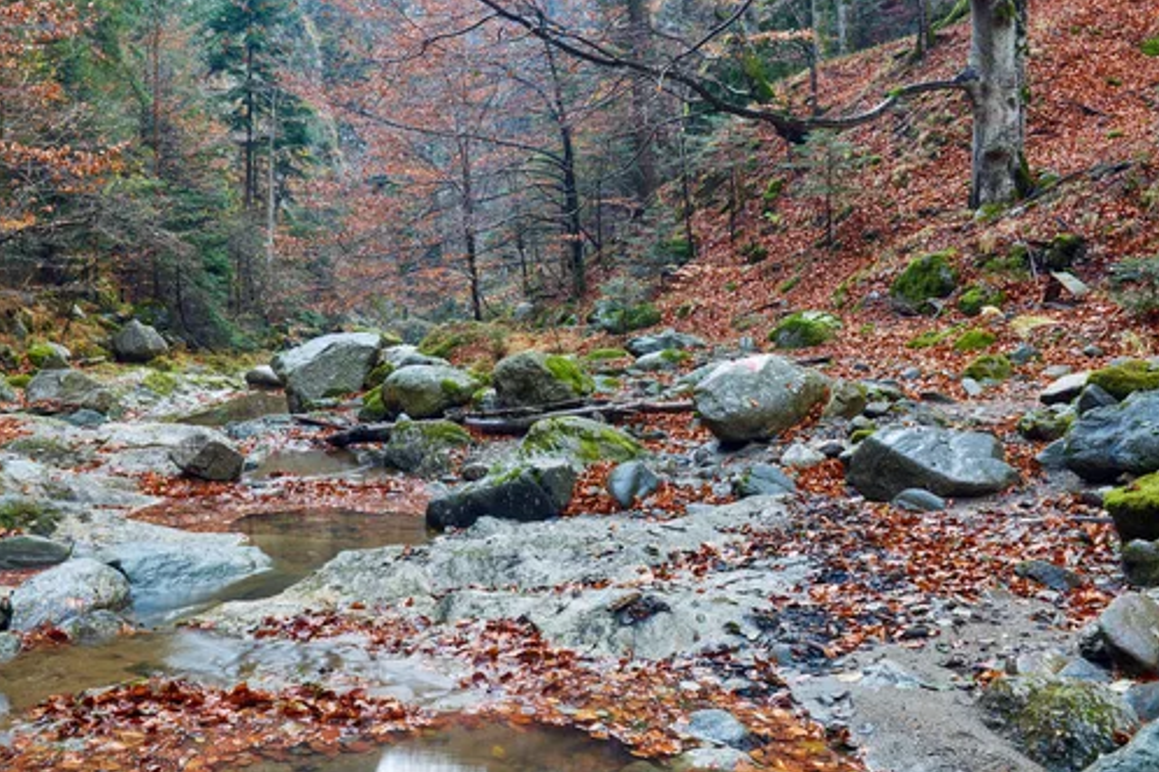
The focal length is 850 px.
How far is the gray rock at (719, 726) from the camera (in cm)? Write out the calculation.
Opposite edges: (687, 723), (751, 738)
Physical size ≈ 27.7 cm
Size in the image = √((751 - 687)² + (738 - 723)²) = 66 px
Depth = focal length × physical size / size in the image = 850 × 27.7 / 66 = 356.7 cm
